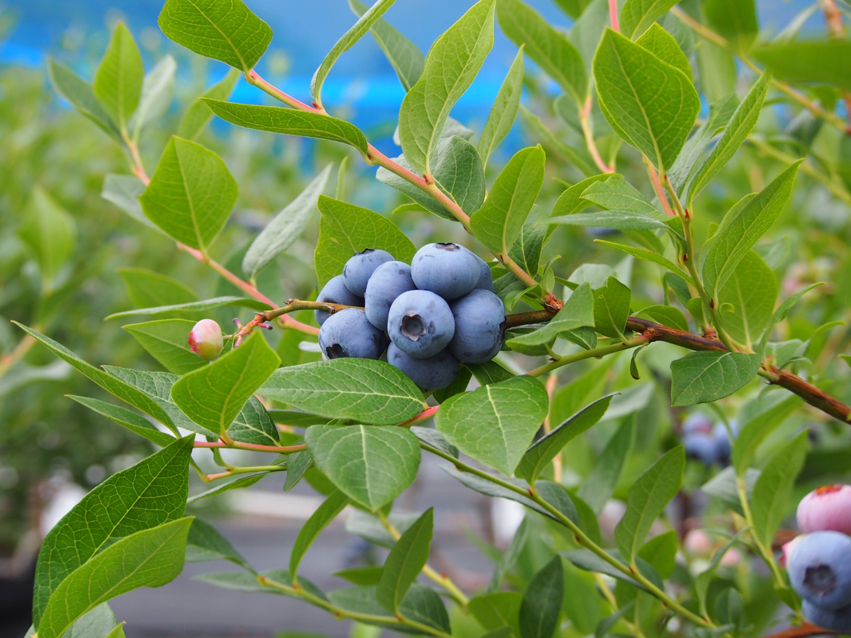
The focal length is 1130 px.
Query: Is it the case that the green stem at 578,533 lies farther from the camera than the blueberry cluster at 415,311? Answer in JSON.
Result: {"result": true}
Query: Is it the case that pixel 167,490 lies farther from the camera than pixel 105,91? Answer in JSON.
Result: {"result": false}
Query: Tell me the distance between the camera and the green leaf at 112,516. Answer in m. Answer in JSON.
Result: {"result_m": 0.212}
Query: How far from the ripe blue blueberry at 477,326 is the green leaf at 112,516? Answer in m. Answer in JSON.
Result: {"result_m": 0.077}
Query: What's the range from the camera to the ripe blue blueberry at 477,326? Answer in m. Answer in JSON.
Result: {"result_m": 0.216}
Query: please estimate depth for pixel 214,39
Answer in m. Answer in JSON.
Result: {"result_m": 0.229}
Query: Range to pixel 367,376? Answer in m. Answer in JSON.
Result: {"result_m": 0.211}
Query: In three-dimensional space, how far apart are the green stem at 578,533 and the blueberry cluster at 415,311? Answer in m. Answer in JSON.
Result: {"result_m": 0.082}
